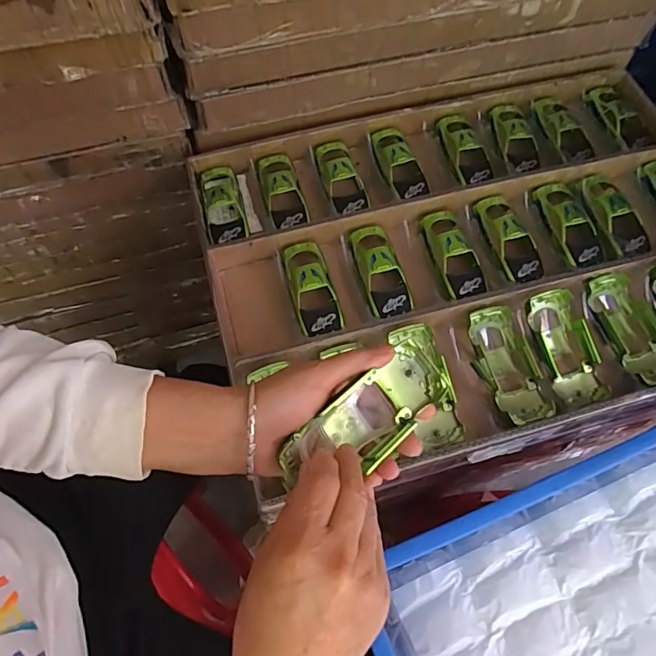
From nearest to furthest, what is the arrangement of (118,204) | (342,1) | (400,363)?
(400,363)
(342,1)
(118,204)

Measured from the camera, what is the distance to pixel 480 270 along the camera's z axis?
0.59 meters

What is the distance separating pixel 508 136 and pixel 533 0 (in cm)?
15.9

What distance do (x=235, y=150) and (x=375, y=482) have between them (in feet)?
1.60

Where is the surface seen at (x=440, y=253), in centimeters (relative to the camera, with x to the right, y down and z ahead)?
(13.6, -9.1, 59.4)

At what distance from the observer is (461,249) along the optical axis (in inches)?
23.28

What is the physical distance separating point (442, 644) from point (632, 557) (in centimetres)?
20.6

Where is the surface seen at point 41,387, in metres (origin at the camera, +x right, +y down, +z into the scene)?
(-0.176, 0.037, 0.301)

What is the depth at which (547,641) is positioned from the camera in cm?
43.7

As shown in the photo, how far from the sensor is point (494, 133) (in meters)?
0.69

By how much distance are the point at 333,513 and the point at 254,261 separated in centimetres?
40.7

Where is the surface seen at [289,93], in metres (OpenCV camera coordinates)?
(-0.048, -0.297, 0.621)

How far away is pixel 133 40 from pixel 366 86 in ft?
0.95

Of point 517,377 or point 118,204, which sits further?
point 118,204

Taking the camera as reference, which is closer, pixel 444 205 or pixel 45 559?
pixel 45 559

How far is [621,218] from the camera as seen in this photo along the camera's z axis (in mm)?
619

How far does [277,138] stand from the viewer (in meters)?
0.65

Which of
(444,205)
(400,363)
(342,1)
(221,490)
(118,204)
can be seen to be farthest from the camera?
(221,490)

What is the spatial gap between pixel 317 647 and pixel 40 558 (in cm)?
20.9

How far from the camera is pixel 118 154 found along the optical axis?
628mm

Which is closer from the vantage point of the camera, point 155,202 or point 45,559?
point 45,559

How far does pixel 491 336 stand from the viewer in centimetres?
57.3

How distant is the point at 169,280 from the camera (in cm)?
89.8
